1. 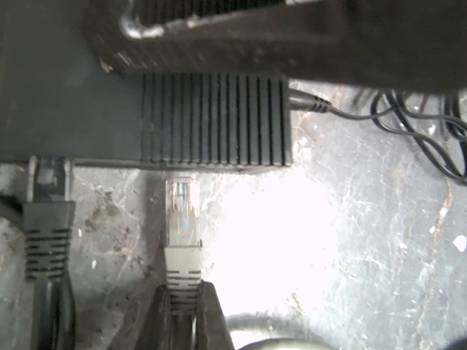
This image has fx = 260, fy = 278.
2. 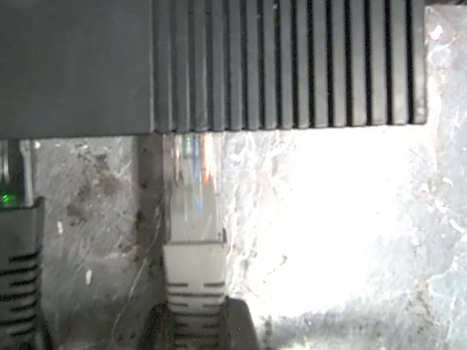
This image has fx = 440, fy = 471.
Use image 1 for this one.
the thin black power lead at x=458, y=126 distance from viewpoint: 7 inches
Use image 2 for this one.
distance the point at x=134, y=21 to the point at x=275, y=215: 2 inches
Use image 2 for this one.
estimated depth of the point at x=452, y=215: 5 inches
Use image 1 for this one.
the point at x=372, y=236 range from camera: 5 inches
